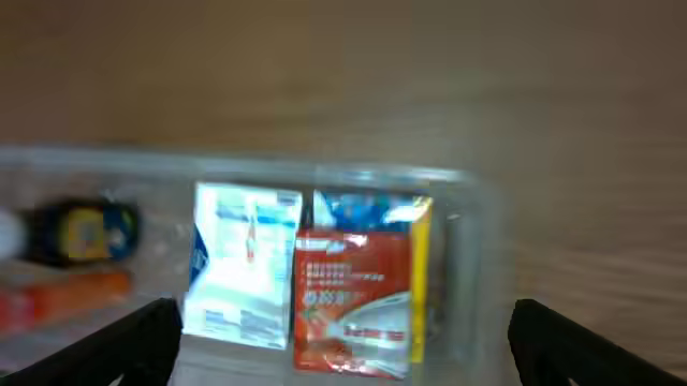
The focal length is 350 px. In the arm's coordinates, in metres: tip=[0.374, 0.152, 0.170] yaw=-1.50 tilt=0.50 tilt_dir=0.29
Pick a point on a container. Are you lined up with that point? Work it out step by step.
Container: at (148, 180)
Spot straight below the gripper: (364, 262)
Error right in the picture: about -0.193 m
Error up in the picture: about 0.057 m
Picture right, in the arm's axes = (cos(yaw), sin(yaw)) = (cos(-1.50), sin(-1.50)) = (0.071, -0.997)
Picture up, in the arm's axes = (-sin(yaw), cos(yaw)) = (0.997, 0.071)
Move = error right * picture right + error up * picture up = -0.193 * (0.071, -0.997) + 0.057 * (0.997, 0.071) = (0.043, 0.196) m
Goal = tip + move = (0.374, 0.152) + (0.043, 0.196) = (0.417, 0.348) m
Length of the move = sqrt(0.043^2 + 0.196^2) = 0.201 m
Lined up (within 0.02 m)? 0.201 >= 0.02, so no
